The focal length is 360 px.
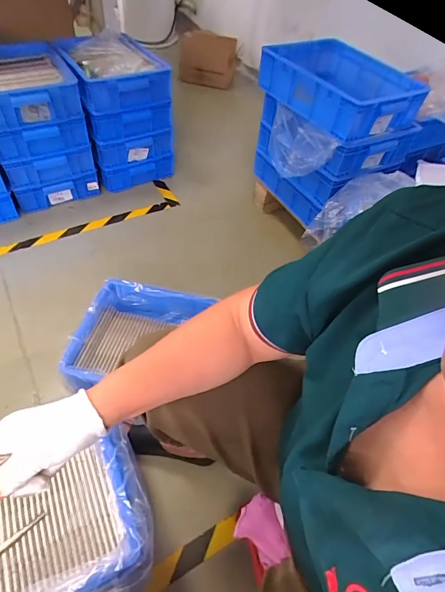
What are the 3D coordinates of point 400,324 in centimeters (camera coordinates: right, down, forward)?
(10.6, 1.7, 21.4)

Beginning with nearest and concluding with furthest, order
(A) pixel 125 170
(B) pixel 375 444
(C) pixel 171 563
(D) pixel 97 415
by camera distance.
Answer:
(B) pixel 375 444, (D) pixel 97 415, (C) pixel 171 563, (A) pixel 125 170

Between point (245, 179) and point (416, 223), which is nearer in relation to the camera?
point (416, 223)

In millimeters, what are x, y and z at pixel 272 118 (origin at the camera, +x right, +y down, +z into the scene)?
(156, -555, 1123)

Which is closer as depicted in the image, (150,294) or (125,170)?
(150,294)

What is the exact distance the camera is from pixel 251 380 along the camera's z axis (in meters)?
0.455

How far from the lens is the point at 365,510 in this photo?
0.209 meters

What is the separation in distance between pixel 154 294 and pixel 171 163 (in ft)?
2.397

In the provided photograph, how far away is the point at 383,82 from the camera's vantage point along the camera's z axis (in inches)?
37.46

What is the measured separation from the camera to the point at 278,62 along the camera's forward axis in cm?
101.9

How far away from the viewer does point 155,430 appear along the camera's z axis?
514 millimetres

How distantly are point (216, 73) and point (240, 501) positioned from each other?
2.260 meters

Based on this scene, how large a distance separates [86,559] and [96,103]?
1194 millimetres

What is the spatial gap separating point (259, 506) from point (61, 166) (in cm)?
119.8

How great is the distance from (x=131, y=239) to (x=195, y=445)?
1.005 metres

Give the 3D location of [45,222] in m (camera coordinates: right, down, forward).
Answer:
(-0.637, -0.266, 1.296)

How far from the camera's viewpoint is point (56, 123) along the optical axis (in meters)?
1.131

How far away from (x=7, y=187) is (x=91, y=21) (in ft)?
3.097

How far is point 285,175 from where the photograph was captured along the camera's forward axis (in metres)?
1.074

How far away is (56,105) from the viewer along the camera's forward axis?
1083mm

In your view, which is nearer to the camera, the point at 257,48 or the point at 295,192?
the point at 295,192

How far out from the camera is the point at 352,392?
0.766ft

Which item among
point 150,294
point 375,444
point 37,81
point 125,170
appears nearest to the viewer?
point 375,444
